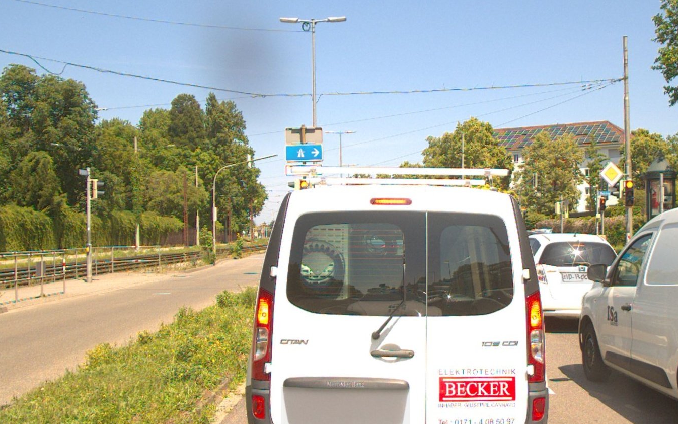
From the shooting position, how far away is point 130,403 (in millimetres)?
6468

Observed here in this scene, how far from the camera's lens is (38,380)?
28.3 feet

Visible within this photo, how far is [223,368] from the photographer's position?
8.02 metres

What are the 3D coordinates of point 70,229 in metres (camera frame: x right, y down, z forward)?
(-19.59, 1.22, 60.85)

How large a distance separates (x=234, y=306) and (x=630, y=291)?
8.41m

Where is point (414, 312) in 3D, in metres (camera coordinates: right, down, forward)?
(0.41, 0.52, 4.39)

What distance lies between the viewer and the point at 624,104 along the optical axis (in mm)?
39923

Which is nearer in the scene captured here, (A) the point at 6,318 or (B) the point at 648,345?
(B) the point at 648,345

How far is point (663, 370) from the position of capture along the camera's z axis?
6635 millimetres

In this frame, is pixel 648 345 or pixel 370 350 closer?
pixel 370 350

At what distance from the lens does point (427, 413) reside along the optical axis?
13.8ft

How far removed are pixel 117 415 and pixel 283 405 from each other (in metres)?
1.47

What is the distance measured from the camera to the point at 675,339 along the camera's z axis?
6262mm

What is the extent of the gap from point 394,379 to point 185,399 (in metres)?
2.76

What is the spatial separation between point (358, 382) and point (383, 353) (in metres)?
0.20

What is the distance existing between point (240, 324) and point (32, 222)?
150 feet

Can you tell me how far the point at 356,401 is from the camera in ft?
13.7

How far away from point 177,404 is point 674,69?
38.9m

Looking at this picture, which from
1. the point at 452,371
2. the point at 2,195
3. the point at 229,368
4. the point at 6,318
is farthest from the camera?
the point at 2,195

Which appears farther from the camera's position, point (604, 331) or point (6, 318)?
point (6, 318)

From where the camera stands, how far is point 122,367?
7846mm

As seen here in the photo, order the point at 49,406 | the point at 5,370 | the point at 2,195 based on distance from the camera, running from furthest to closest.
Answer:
1. the point at 2,195
2. the point at 5,370
3. the point at 49,406

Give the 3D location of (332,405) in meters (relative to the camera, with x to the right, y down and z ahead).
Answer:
(-0.03, 0.97, 4.28)
